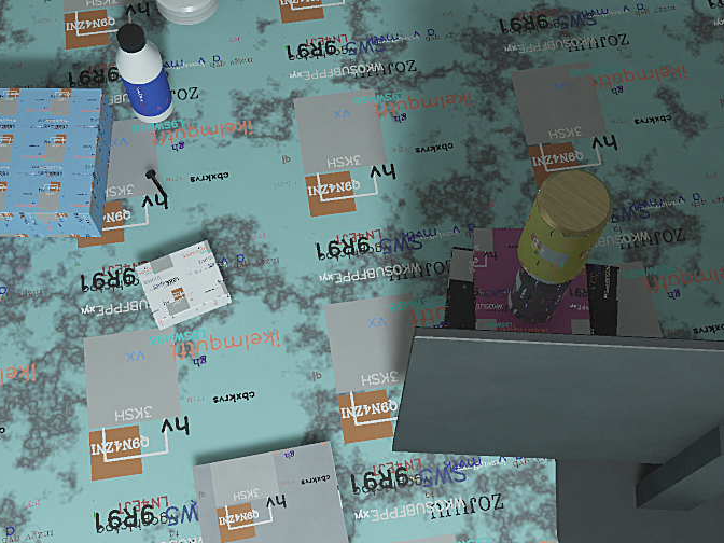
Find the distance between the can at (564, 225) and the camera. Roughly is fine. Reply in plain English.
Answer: The can at (564, 225) sits about 917 millimeters away.
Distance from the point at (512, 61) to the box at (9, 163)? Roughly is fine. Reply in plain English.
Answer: I get 614 millimeters.
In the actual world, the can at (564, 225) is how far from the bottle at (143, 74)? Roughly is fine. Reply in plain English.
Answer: About 530 millimeters.
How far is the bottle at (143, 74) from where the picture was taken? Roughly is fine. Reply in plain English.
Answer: Depth: 1189 millimeters.
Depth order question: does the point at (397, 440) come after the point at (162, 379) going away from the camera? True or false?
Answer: false
